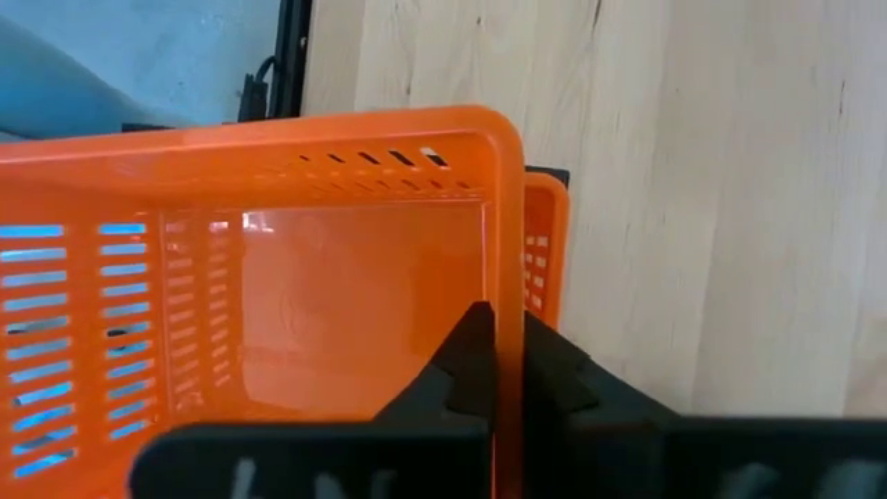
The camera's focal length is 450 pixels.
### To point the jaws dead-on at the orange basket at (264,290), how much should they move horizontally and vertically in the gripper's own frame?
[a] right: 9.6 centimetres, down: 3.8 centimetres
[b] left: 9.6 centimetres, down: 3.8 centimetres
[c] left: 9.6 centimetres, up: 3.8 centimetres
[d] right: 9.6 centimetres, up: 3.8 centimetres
[b] left: 9.6 centimetres, down: 3.8 centimetres

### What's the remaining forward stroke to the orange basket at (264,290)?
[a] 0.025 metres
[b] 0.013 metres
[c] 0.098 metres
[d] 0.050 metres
[c] 0.098 metres

